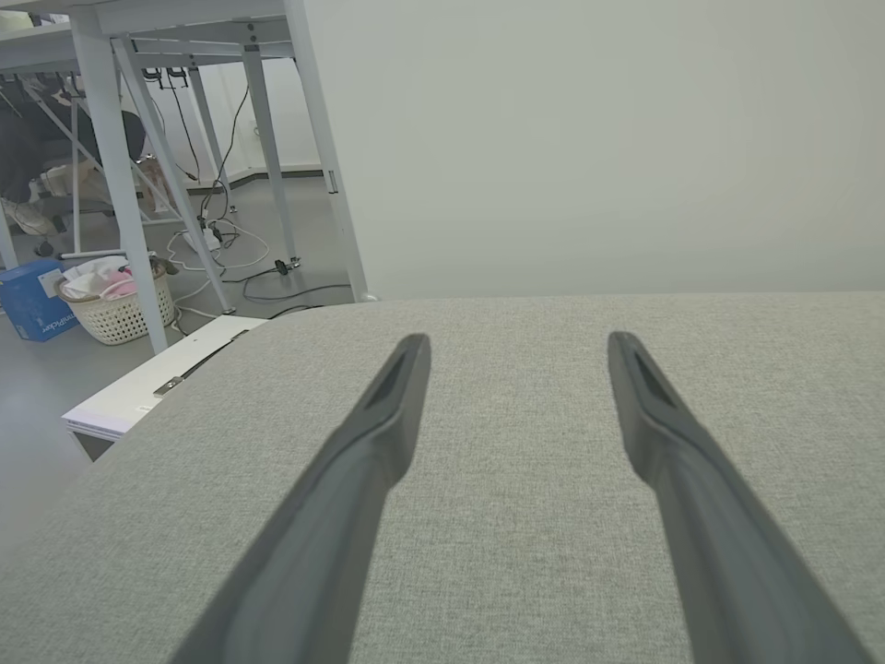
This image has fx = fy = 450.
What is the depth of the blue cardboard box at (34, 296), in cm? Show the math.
Physical span ~ 21.4 cm
Endpoints: (21, 266), (51, 336)
Span in pixels = sqrt((51 - 21)**2 + (336 - 266)**2) = 76 px
Distance = focal length * physical span / span in pixels = 450 * 21.4 / 76 = 126.7 cm
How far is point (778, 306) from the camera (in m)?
0.430
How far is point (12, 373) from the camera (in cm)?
113.4
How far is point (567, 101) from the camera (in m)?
0.587
